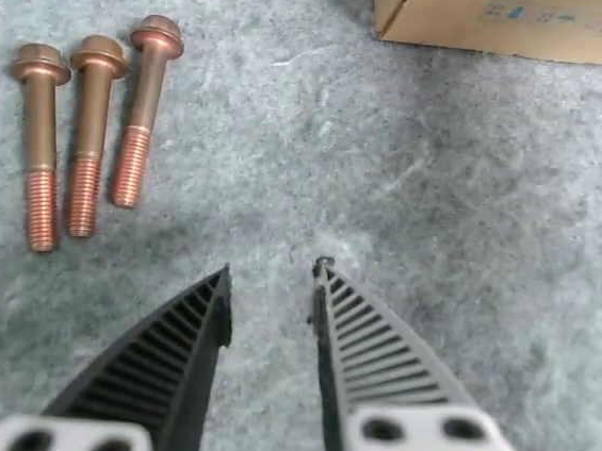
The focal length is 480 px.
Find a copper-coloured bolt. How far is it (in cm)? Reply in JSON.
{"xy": [98, 56], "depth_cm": 17.5}
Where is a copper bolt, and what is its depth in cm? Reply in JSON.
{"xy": [158, 34], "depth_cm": 18.1}
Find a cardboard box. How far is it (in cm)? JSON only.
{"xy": [527, 5], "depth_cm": 19.2}
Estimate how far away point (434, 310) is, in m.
0.179
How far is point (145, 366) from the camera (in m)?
0.093
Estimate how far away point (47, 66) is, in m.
0.172
